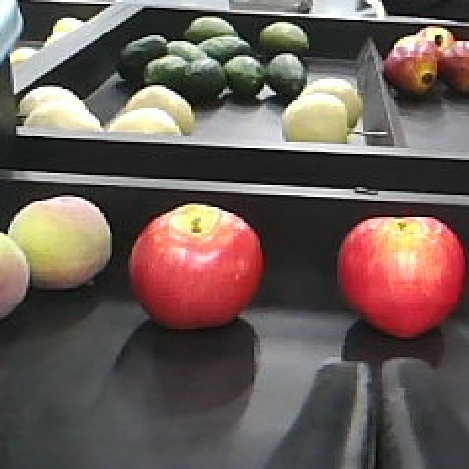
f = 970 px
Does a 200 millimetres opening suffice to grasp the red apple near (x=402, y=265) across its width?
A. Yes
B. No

A

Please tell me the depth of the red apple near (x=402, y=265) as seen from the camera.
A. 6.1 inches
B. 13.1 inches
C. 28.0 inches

C

